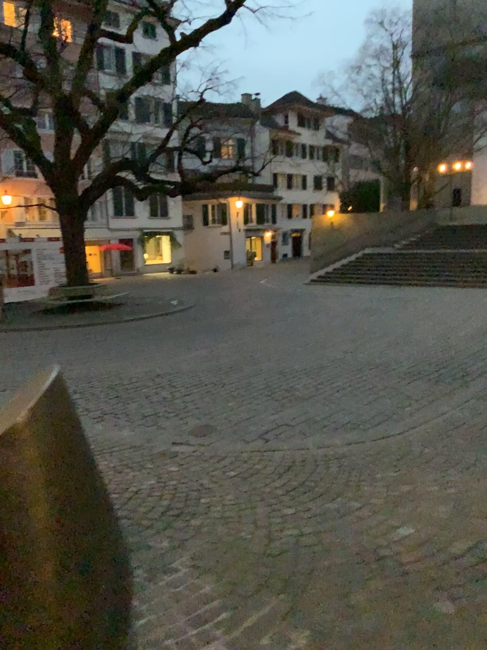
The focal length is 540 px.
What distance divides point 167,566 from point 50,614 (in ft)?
4.13

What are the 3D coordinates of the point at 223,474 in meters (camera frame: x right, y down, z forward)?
(-0.15, 1.22, 4.15)

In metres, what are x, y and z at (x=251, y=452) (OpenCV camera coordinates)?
(0.08, 1.19, 4.77)

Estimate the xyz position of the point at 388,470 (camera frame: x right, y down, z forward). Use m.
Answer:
(1.13, 1.18, 4.14)

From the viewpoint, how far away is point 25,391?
1733mm

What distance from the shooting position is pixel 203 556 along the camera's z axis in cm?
285

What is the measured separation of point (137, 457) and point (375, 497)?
6.69ft

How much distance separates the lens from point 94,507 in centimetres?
185

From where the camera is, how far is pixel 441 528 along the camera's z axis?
10.1 feet

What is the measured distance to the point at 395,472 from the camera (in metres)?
4.07

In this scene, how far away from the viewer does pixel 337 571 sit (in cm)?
268

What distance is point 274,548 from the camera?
2934 mm

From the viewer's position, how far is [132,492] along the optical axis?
12.3 ft

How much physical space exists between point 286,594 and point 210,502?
1169 mm

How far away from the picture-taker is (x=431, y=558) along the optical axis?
108 inches
